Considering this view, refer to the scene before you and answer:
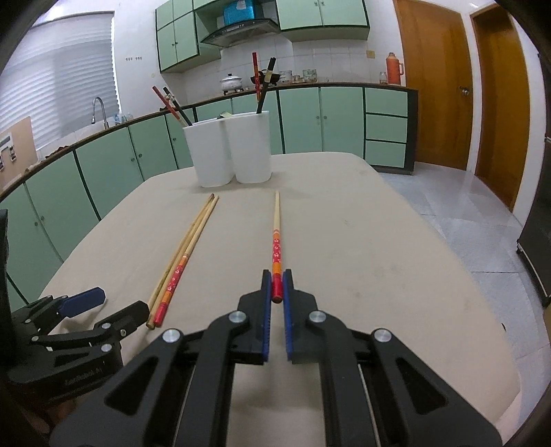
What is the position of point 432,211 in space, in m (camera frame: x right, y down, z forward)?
(1.007, -0.084, 1.098)

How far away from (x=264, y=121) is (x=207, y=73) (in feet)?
8.627

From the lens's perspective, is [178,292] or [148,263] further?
[148,263]

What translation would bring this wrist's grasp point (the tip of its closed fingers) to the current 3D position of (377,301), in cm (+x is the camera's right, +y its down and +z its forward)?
(7.8, 2.4, 1.5)

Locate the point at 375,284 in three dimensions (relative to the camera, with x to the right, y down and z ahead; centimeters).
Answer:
(8.3, 5.0, 15.9)

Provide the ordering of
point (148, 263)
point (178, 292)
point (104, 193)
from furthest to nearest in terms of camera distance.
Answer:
point (104, 193) → point (148, 263) → point (178, 292)

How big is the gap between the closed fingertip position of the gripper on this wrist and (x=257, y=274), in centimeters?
6.0

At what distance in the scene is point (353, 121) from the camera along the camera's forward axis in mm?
1517

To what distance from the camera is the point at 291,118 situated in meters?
1.676

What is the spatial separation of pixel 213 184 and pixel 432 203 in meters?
1.458

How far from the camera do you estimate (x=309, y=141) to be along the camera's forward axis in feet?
5.758

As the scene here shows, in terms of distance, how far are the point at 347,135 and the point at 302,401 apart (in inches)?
72.39

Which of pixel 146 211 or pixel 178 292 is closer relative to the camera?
pixel 178 292

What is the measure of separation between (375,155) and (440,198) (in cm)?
66.7

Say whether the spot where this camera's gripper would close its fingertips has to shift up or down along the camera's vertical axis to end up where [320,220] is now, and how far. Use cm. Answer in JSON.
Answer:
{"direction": "up", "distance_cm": 4.2}

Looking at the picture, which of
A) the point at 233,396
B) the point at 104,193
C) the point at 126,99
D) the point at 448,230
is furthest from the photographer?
the point at 126,99

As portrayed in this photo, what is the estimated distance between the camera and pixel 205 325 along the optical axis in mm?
143

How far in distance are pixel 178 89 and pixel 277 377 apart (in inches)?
120.31

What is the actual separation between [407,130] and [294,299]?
186.2 cm

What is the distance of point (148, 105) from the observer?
5.877 ft

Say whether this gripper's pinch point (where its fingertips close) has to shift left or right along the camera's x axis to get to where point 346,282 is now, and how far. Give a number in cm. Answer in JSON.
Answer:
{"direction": "right", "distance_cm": 5.8}

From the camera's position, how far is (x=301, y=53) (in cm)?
168.5

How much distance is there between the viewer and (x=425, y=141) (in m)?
1.761

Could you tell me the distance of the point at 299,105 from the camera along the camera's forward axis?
5.197 ft

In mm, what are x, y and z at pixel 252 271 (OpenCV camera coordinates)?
(-22, 42, 190)

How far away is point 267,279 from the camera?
0.379 ft

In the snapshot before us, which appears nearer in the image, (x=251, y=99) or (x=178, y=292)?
(x=178, y=292)
